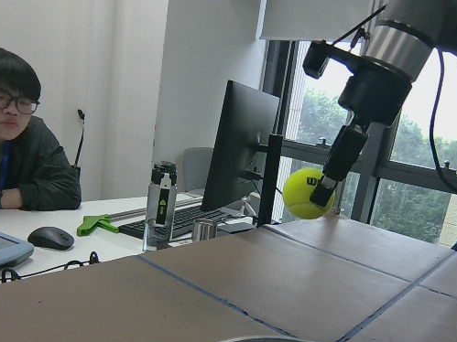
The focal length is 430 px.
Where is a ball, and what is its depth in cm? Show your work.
Position in the image: (300, 183)
Endpoints: (294, 172), (320, 216)
Span in pixels = sqrt((320 - 294)^2 + (216 - 172)^2) = 51 px
True span ≈ 6.2 cm
Distance from the camera = focal length * true span / span in pixels = 430 * 6.2 / 51 = 52.3 cm
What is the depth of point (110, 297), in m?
0.610
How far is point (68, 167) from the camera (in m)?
1.397
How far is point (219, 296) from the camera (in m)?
0.670
